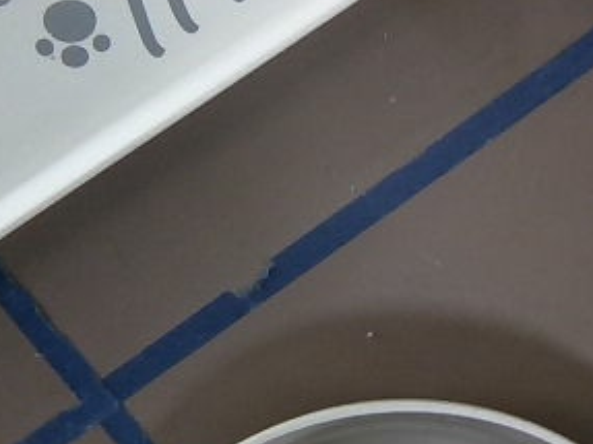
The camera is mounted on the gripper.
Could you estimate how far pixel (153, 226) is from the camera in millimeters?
About 303 millimetres
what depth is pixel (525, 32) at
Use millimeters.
About 279 millimetres
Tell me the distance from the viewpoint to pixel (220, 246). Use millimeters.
About 303 millimetres
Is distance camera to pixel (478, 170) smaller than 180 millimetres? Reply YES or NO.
NO
